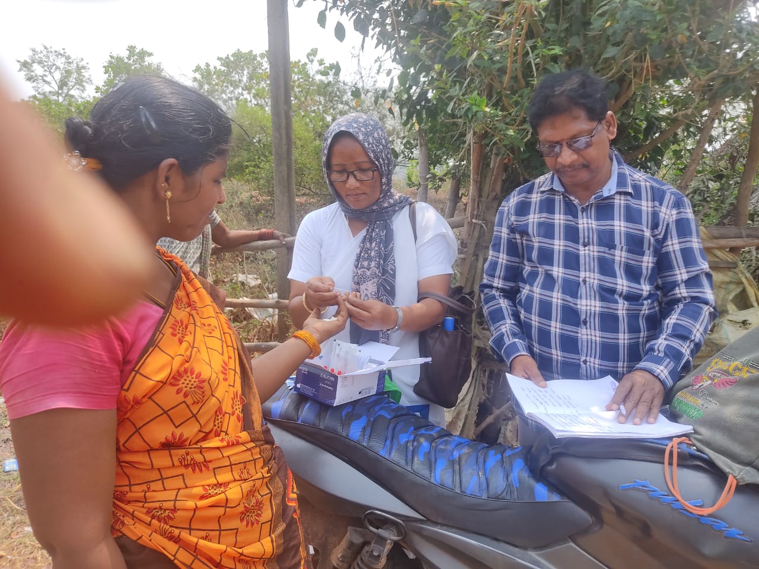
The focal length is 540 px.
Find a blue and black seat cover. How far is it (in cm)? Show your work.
Location: (434, 469)
Edges: (273, 398), (580, 530)
Size in the image = √((580 − 273)² + (530 − 398)²) = 334 px
Actual size ≈ 61.4 cm
Depth = focal length × actual size ÷ size in the image = 540 × 61.4 ÷ 334 = 99.3 cm
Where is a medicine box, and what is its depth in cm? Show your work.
Location: (352, 382)
Edges: (295, 387), (428, 359)
Size in the image = √((428 − 295)² + (387 − 359)²) = 136 px
Actual size ≈ 27.6 cm
Depth = focal length × actual size ÷ size in the image = 540 × 27.6 ÷ 136 = 109.6 cm
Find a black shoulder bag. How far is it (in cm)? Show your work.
Location: (445, 344)
Edges: (414, 202), (447, 406)
Size in the image = √((447 − 414)² + (406 − 202)²) = 207 px
Actual size ≈ 47.6 cm
Depth = focal length × actual size ÷ size in the image = 540 × 47.6 ÷ 207 = 124.2 cm
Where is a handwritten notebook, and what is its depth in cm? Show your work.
Location: (583, 411)
Edges: (512, 392), (690, 431)
Size in the image = √((690 − 512)² + (431 − 392)²) = 182 px
Actual size ≈ 33.4 cm
Depth = focal length × actual size ÷ size in the image = 540 × 33.4 ÷ 182 = 99.1 cm
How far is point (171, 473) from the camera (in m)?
0.766
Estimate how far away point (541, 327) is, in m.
1.251
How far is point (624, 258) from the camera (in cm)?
117.6
